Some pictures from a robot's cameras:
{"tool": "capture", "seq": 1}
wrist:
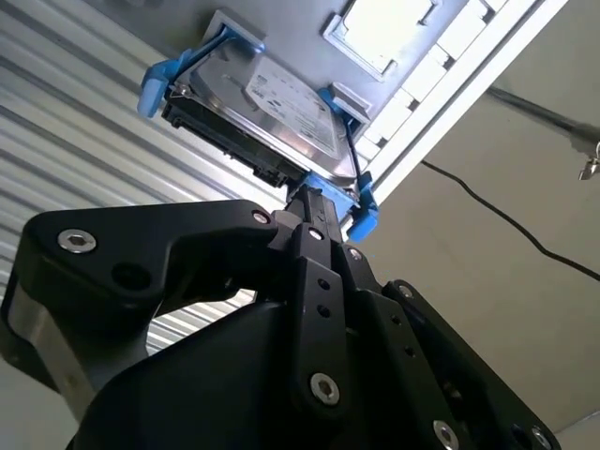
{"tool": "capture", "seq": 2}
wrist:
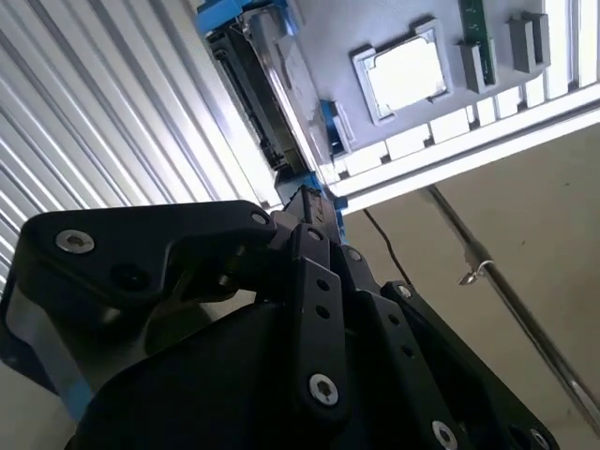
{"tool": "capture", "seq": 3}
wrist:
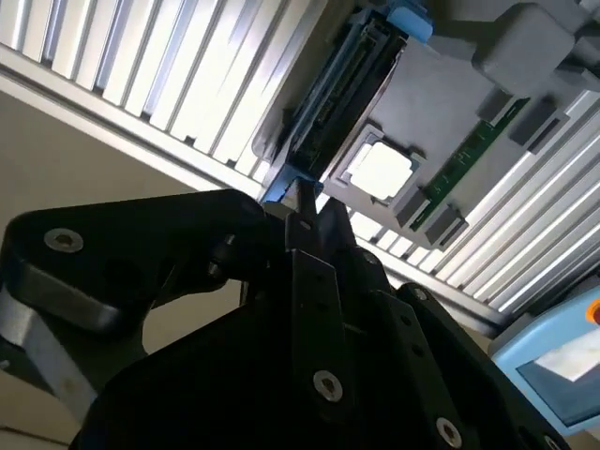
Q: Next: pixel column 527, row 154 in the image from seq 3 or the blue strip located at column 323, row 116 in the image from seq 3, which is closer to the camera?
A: the blue strip located at column 323, row 116 in the image from seq 3
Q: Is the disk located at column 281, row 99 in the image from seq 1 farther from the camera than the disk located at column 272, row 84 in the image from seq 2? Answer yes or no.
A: yes
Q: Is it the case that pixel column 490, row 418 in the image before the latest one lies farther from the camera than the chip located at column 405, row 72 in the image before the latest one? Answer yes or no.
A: no
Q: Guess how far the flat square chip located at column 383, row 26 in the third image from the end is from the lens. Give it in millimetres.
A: 264 mm
